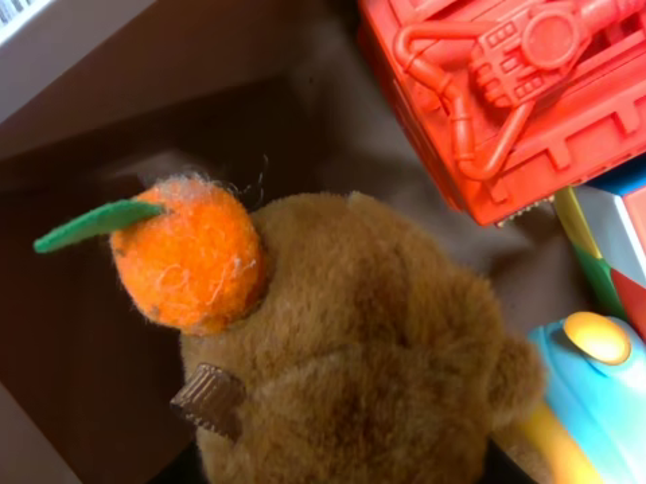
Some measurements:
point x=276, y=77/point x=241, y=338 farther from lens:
Point x=276, y=77.
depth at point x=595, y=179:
4 inches.
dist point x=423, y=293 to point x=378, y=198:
3 inches.
